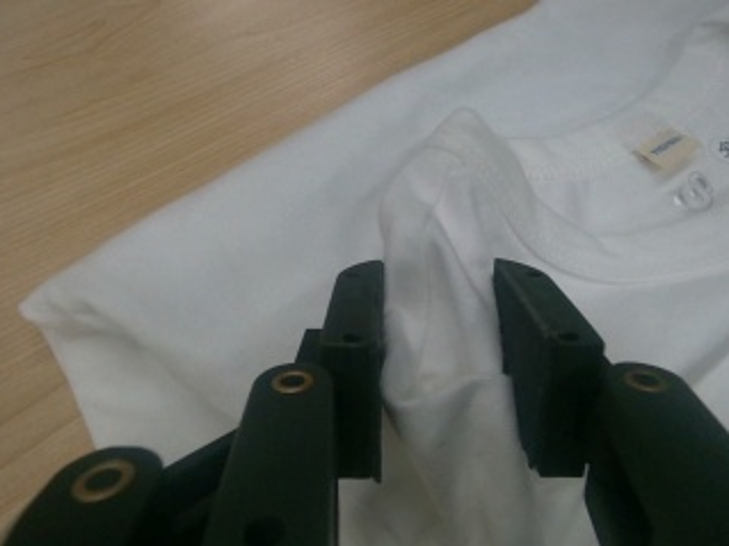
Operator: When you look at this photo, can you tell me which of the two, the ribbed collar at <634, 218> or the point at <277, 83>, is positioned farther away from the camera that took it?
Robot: The point at <277, 83>
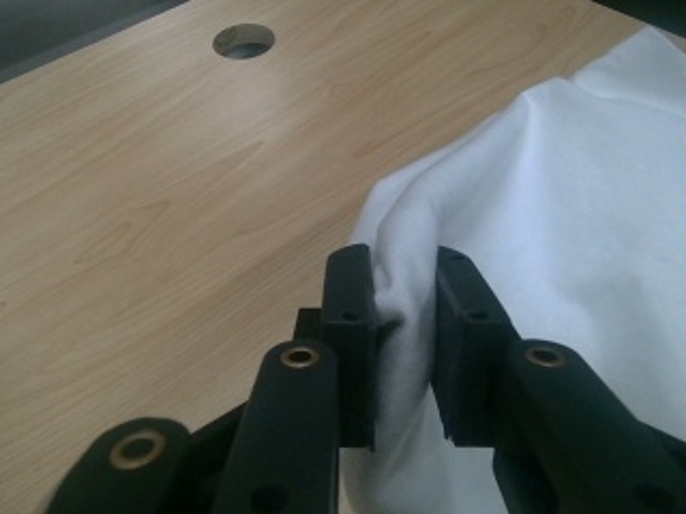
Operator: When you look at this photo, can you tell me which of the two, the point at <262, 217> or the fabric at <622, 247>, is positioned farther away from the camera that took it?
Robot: The point at <262, 217>
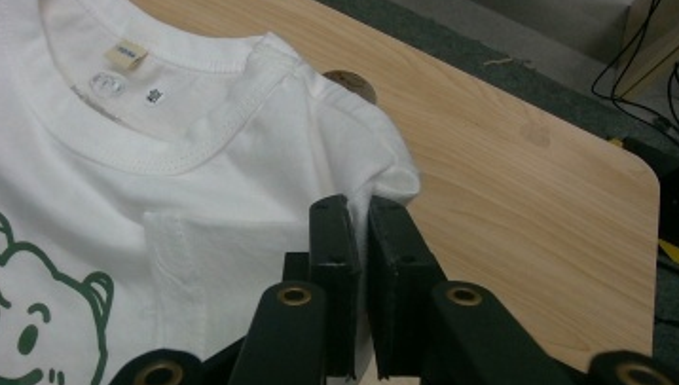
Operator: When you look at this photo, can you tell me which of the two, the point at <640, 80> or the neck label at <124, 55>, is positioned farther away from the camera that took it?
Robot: The point at <640, 80>
